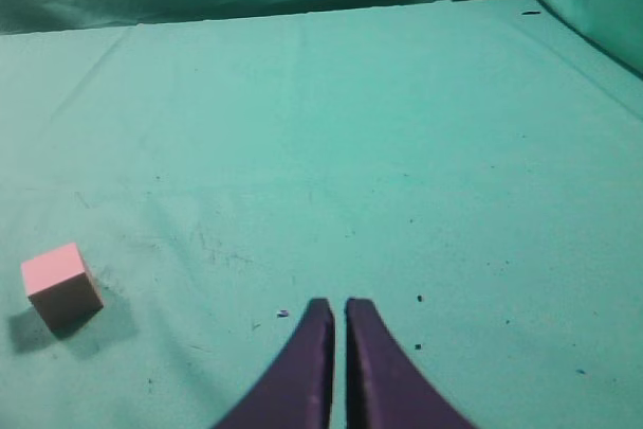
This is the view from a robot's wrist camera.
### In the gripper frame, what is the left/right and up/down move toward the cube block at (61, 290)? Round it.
14 cm to the left, 9 cm down.

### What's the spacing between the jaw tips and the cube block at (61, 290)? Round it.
22 cm.

